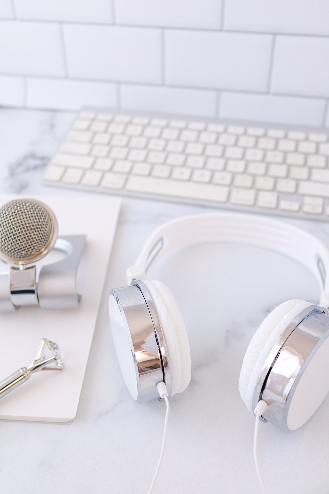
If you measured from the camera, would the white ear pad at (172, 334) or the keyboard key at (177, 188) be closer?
The white ear pad.
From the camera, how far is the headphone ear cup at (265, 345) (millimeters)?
340 mm.
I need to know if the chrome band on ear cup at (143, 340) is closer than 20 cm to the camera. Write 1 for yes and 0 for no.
0
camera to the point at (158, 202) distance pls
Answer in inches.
20.8 in.
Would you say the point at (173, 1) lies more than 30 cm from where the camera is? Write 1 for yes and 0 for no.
1
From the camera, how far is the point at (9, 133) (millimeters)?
638 mm.
